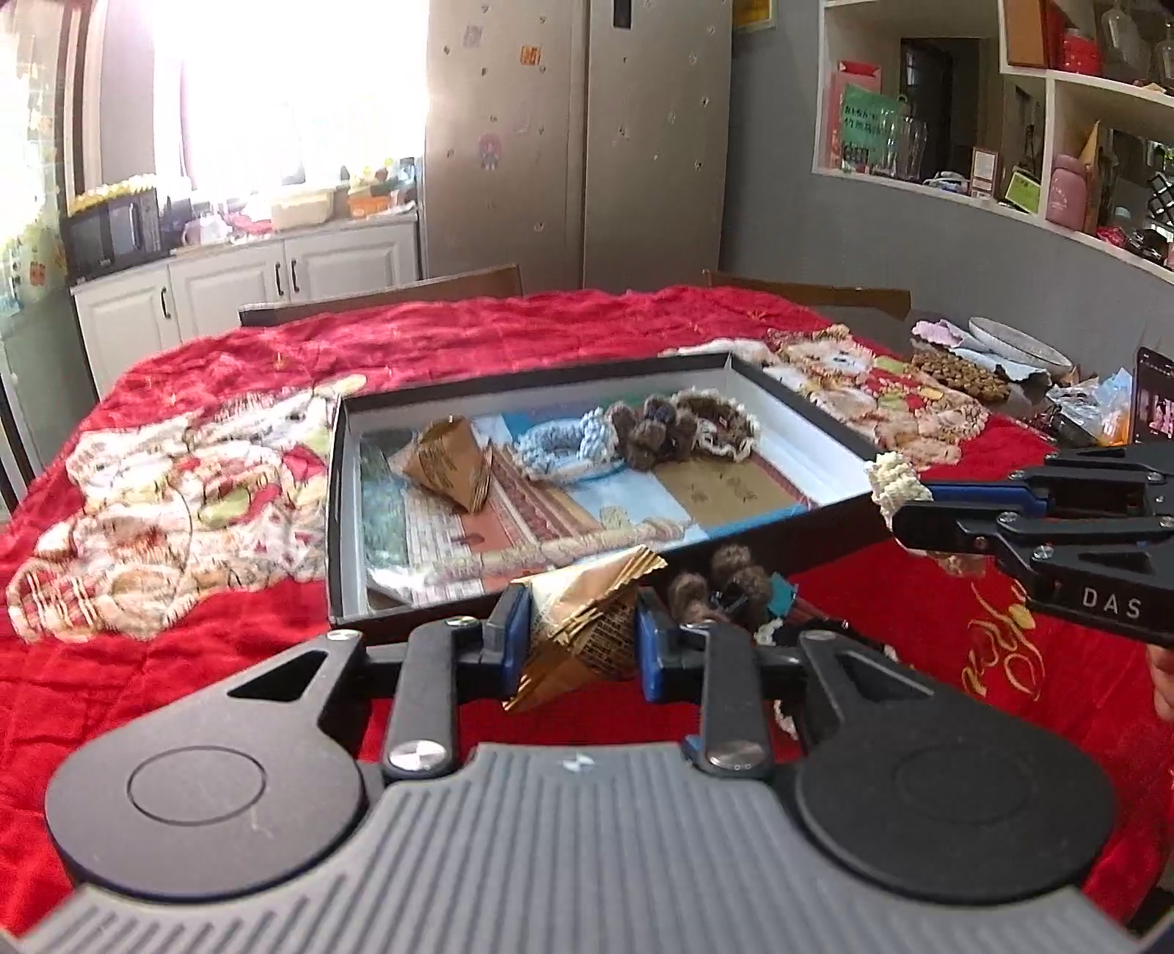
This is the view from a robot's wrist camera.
Exceeds 3.4 cm in width: the gold-brown paper packet near (446, 461)? Write 1 for yes and 0 for no. -> 1
Which is nearer in depth, the gold-brown paper packet near (446, 461) or the black shallow box? -> The gold-brown paper packet
For the log: distance between the black shallow box near (825, 455) and the gold-brown paper packet near (446, 461)? I need it in centimetres. -> Approx. 25.3 cm
